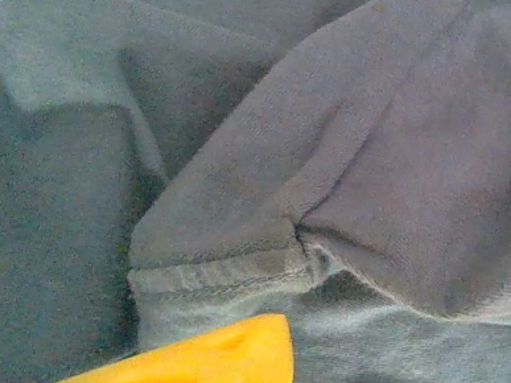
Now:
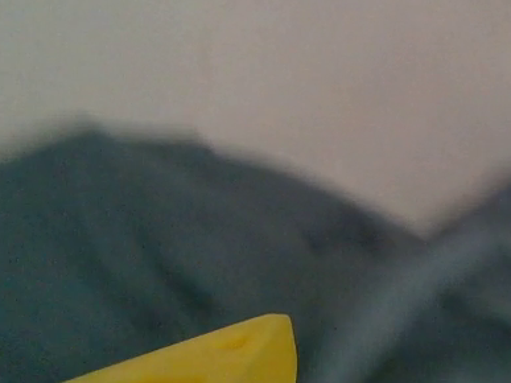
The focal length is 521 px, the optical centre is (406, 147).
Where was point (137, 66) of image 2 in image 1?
out of view
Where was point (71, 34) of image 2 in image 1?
out of view
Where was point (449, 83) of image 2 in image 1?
out of view
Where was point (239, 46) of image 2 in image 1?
out of view
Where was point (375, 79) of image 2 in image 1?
out of view
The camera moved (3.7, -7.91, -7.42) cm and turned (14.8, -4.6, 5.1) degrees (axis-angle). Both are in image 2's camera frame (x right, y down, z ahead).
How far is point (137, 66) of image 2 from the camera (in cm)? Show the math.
Same point in image 1: out of view, so can't triangulate
Depth by eye: about 30.6 cm
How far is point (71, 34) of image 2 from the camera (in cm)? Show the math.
Same point in image 1: out of view, so can't triangulate
Depth by eye: about 29.6 cm
